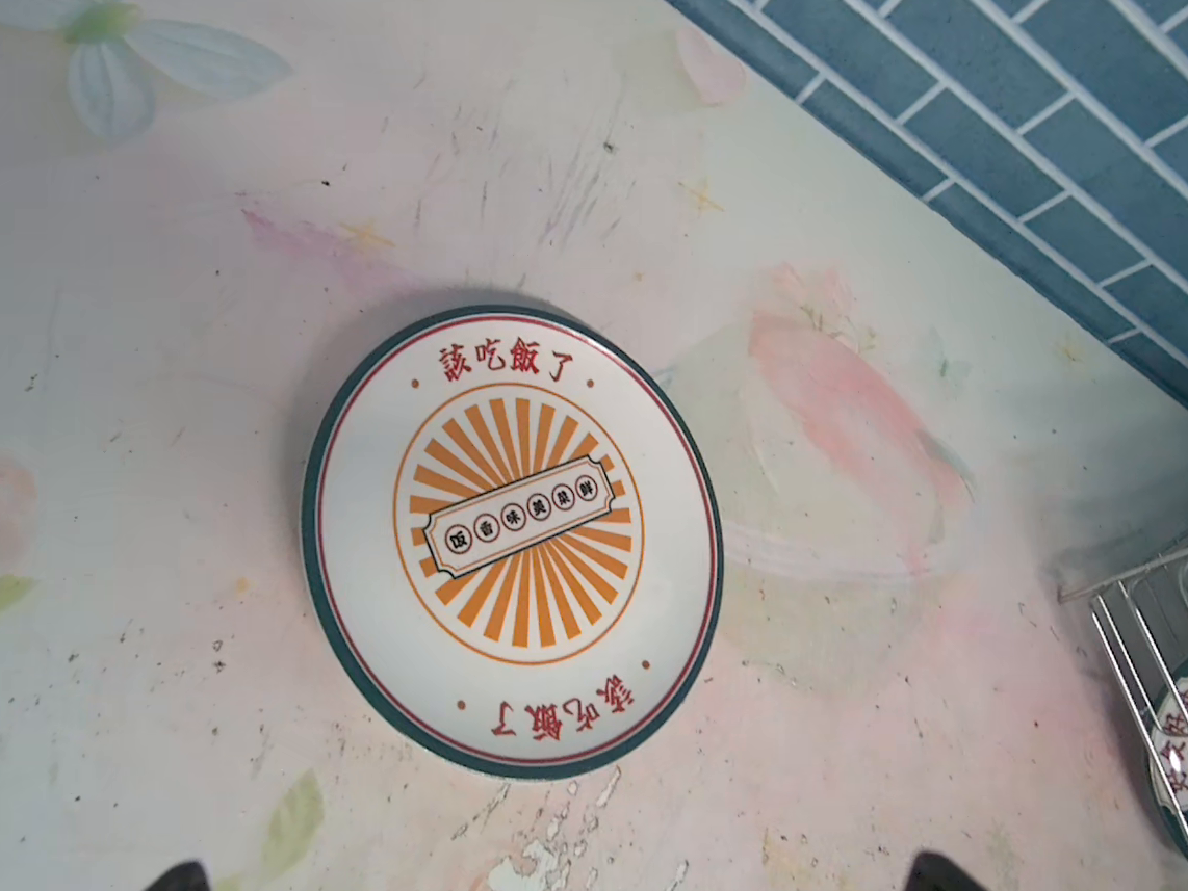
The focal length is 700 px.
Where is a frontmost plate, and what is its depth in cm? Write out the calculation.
Location: (513, 558)
Endpoints: (512, 308), (512, 776)
Apparent size = 776 - 308 = 468 px
Physical size ~ 17.8 cm
Depth = focal length * physical size / apparent size = 700 * 17.8 / 468 = 26.6 cm
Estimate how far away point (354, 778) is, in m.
0.249
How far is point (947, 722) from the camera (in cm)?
37.4
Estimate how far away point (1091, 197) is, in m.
0.488
